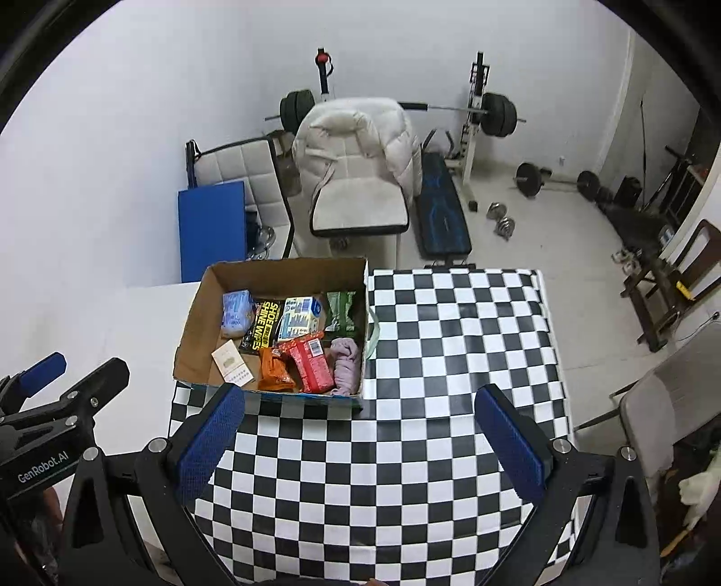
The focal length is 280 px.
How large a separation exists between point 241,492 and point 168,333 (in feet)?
1.374

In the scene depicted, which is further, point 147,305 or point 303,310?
point 147,305

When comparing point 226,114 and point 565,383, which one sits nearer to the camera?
point 565,383

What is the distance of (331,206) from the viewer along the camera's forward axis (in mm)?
1234

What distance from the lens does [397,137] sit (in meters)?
1.115

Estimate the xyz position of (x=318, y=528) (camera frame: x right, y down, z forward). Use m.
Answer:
(-0.066, 0.378, 0.354)

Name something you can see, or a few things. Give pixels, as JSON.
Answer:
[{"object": "pale green strap", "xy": [374, 333]}]

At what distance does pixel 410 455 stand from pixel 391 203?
1065 millimetres

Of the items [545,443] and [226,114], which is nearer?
[545,443]

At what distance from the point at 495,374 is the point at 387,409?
21.7cm

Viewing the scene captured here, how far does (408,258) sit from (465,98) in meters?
1.355

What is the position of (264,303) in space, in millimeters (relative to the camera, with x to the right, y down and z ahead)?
(-196, -3, 560)

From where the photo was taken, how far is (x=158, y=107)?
646 millimetres

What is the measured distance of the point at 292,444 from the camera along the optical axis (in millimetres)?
438

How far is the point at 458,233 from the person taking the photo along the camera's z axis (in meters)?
1.493

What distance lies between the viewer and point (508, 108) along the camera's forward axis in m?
1.188

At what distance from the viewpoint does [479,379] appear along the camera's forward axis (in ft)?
1.558

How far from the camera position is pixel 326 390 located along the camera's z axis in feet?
1.514
